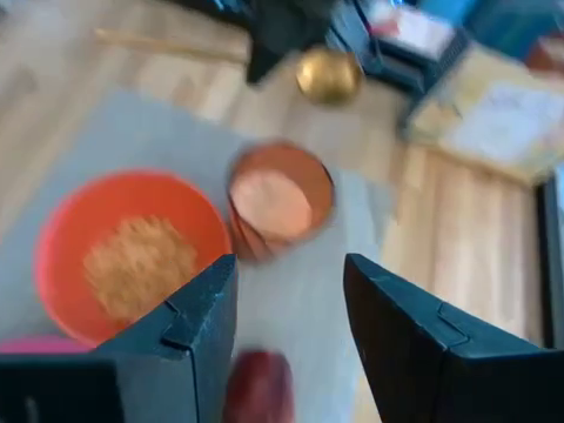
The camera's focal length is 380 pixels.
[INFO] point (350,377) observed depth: 0.371 meters
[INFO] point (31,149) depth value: 0.391 meters
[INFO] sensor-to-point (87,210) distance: 0.322 meters
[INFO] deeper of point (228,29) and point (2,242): point (228,29)
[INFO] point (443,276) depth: 0.445 meters
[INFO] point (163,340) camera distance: 0.060 meters
